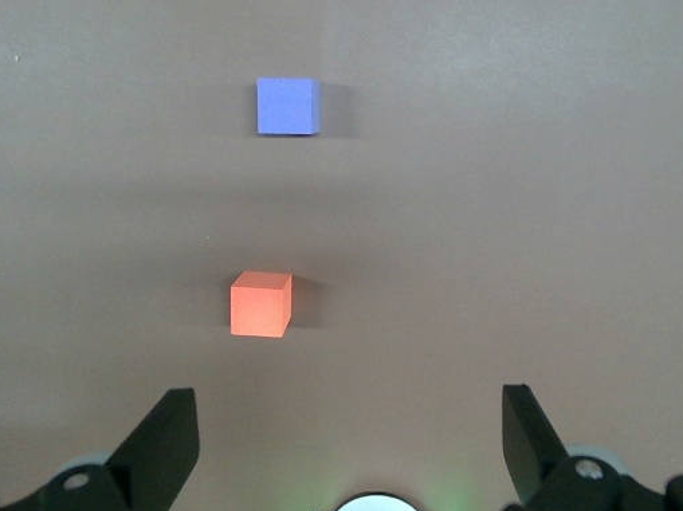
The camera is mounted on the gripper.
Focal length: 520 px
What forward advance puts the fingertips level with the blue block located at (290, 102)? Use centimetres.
Approx. 41.9 centimetres.

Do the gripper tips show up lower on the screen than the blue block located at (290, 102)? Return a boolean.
True.

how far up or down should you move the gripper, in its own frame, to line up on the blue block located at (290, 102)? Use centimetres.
12.5 centimetres up.

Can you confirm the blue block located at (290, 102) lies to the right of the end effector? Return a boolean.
false

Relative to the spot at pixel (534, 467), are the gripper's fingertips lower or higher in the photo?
Higher.

